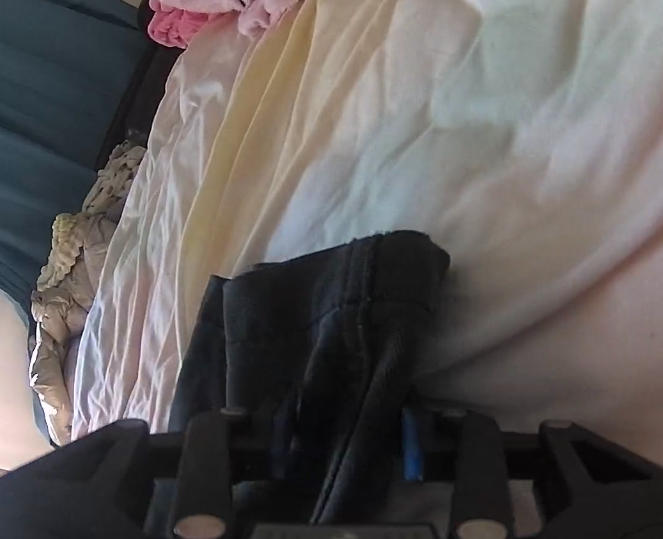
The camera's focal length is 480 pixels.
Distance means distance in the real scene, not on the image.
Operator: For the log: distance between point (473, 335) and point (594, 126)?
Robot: 7.9cm
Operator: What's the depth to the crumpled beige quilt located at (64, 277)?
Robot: 109.9cm
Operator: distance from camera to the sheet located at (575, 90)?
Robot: 14.1cm
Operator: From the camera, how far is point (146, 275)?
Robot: 47.5cm
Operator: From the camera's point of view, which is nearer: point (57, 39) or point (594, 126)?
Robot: Point (594, 126)
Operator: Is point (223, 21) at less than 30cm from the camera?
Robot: No
